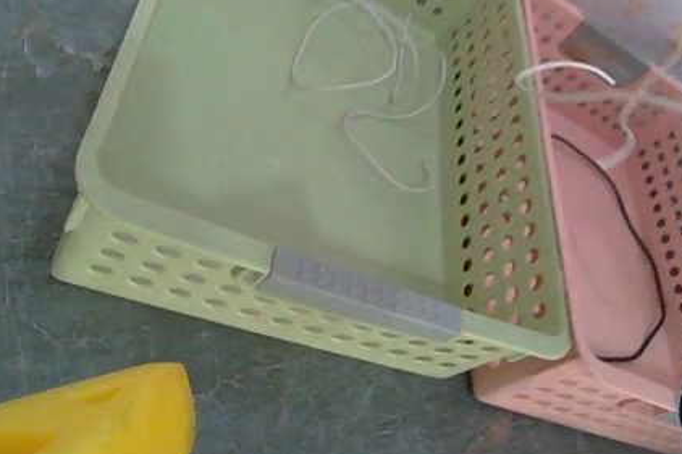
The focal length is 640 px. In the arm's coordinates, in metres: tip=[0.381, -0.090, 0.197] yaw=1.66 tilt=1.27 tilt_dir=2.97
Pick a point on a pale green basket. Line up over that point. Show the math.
Pale green basket: pixel (228, 207)
Where the gripper would land: below the image
Error right in the image ≈ 0.015 m
Error up in the image ≈ 0.146 m
Image right, in the arm's axes = (cos(yaw), sin(yaw)) = (cos(1.66), sin(1.66)) = (-0.089, 0.996)
Image up, in the arm's axes = (-sin(yaw), cos(yaw)) = (-0.996, -0.089)
Move = error right * image right + error up * image up = 0.015 * (-0.089, 0.996) + 0.146 * (-0.996, -0.089) = (-0.147, 0.002) m
Goal = tip + move = (0.381, -0.090) + (-0.147, 0.002) = (0.234, -0.088) m
Length of the move = sqrt((-0.147)^2 + 0.002^2) = 0.147 m
Lined up to begin with (within 0.02 m)? 0.147 >= 0.02, so no
